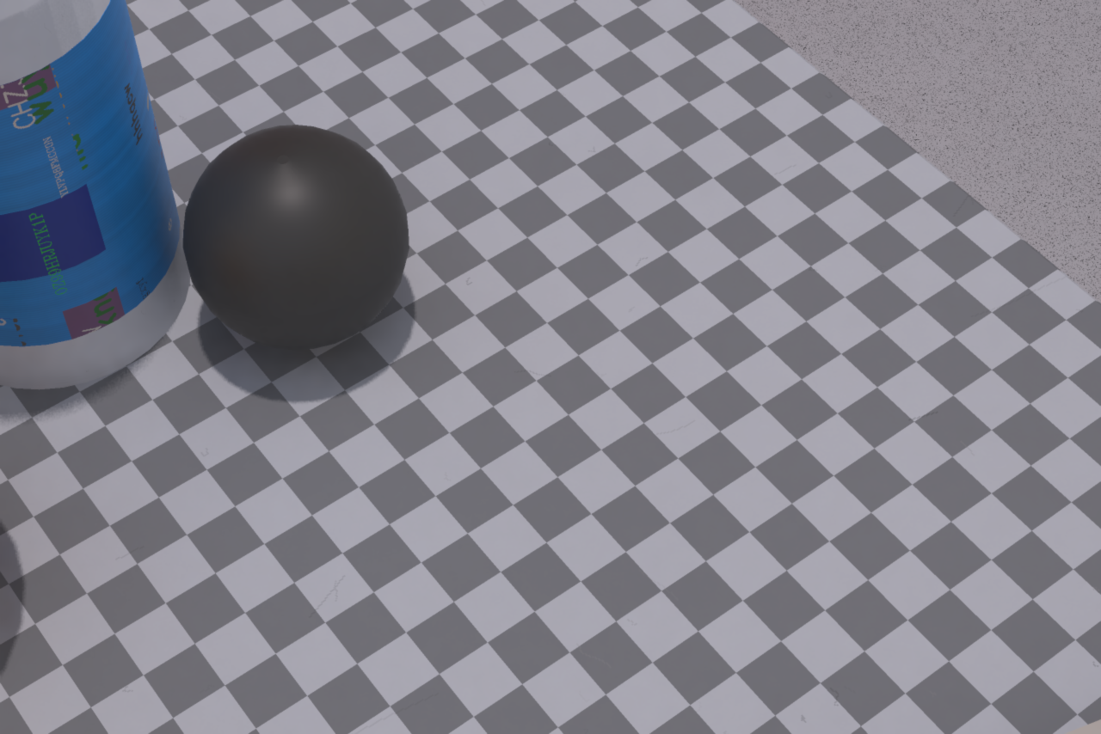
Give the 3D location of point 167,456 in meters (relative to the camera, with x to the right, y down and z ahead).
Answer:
(-0.080, 0.019, 0.395)

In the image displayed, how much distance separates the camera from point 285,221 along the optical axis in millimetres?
376

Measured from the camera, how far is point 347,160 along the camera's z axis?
1.266ft

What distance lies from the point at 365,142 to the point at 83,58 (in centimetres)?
11.0

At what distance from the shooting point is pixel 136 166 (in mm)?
379

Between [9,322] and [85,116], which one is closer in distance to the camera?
[85,116]

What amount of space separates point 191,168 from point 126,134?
2.92 inches

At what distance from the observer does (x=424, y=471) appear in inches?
15.42

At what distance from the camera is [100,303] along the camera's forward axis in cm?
39.1

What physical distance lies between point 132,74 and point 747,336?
0.464ft

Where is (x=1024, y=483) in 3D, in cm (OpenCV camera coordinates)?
(9.8, 2.4, 38.8)

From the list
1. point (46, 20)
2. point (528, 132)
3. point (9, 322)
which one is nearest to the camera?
point (46, 20)

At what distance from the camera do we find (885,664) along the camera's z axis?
36.3cm

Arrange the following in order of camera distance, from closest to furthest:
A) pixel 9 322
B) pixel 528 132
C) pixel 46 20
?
pixel 46 20, pixel 9 322, pixel 528 132

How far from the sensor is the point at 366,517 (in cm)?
38.5

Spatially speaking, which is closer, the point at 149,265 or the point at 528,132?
the point at 149,265

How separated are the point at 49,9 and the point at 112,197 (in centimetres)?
5.0

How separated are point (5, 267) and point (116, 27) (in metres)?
0.05

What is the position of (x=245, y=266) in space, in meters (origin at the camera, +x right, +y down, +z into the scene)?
(-0.061, -0.020, 0.378)

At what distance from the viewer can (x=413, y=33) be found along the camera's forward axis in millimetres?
473

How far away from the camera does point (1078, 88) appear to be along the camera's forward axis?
1.58 metres

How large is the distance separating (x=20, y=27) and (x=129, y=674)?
12.4 centimetres
